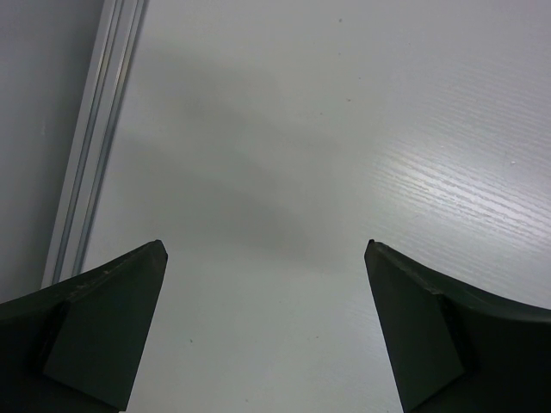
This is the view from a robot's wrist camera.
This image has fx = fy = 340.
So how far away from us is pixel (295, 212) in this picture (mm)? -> Approximately 252 mm
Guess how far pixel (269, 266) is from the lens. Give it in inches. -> Approximately 10.3 in
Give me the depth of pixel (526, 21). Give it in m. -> Approximately 0.209 m
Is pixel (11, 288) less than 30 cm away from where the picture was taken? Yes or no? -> No
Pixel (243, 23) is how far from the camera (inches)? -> Approximately 9.2 in
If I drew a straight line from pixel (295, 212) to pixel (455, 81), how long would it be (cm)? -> Approximately 13.9 cm
